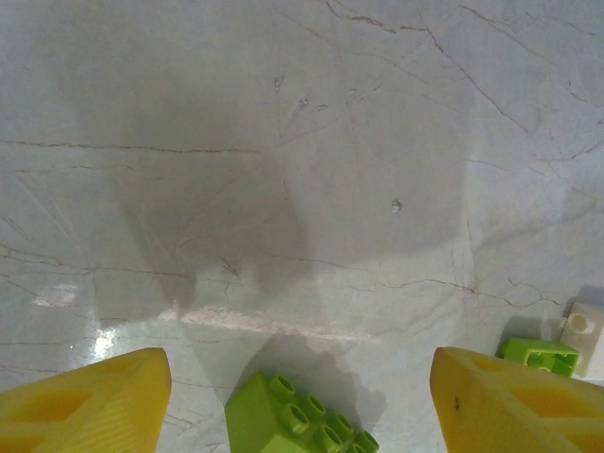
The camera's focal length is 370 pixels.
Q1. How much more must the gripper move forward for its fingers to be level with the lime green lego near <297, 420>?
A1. Estimated 0.8 cm.

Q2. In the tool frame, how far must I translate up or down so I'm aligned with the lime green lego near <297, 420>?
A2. You'd move 3.0 cm down.

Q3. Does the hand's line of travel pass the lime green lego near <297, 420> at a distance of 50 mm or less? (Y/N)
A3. Y

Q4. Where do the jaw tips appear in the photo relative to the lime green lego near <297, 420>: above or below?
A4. In the photo, the jaw tips are above the lime green lego near <297, 420>.

